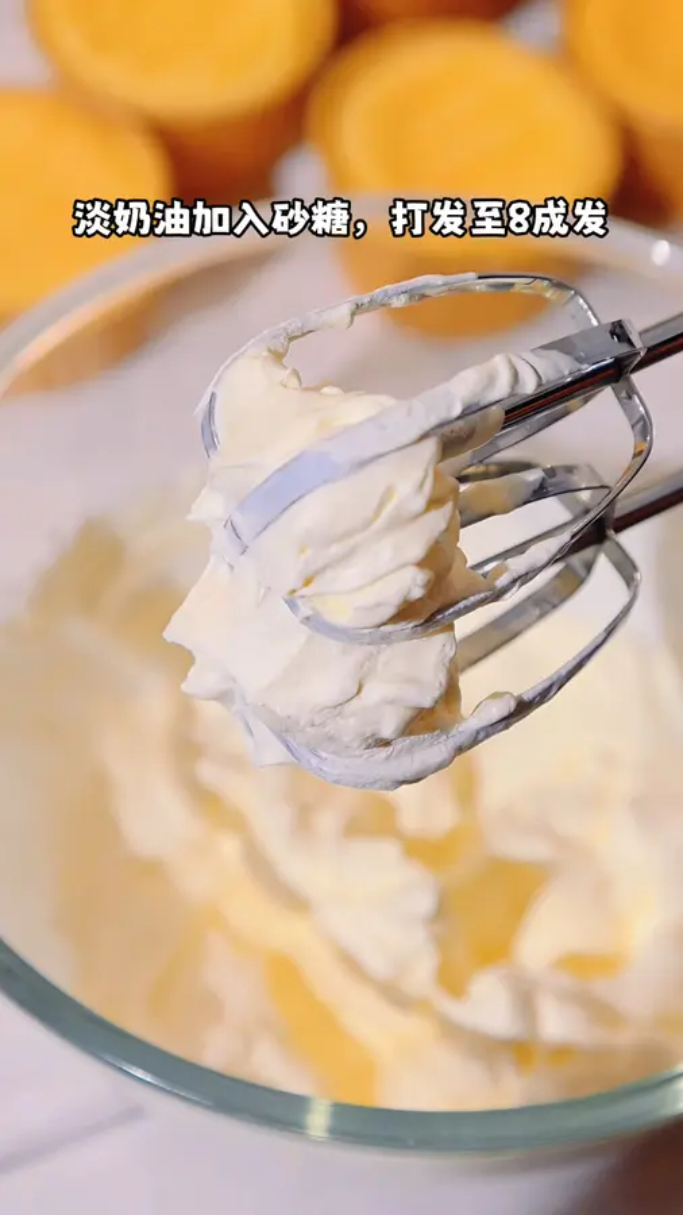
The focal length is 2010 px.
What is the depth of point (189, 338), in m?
0.388
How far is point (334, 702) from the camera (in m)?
0.297
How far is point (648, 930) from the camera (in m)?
0.355
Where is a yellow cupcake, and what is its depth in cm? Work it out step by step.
Position in the image: (458, 150)
Edge pixels: (371, 31), (544, 272)
Apparent size = sqrt((544 - 371)^2 + (272 - 31)^2) = 297 px
Real size: about 6.3 cm
Distance from the camera = focal length * real size / apparent size = 2010 * 6.3 / 297 = 42.6 cm
